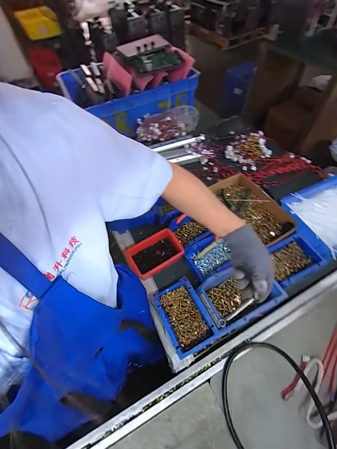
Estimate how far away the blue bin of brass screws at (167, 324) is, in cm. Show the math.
Opposite edges: (165, 288), (201, 350)
Physical size ~ 18.0 cm
Apparent size = sqrt((201 - 165)**2 + (350 - 288)**2) = 72 px
Focal length ~ 210 px
Depth = focal length * physical size / apparent size = 210 * 18.0 / 72 = 52.5 cm
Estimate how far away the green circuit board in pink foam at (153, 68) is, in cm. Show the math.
Opposite edges: (104, 76), (187, 53)
Physical size ~ 41.7 cm
Apparent size = sqrt((187 - 104)**2 + (76 - 53)**2) = 86 px
Depth = focal length * physical size / apparent size = 210 * 41.7 / 86 = 101.8 cm
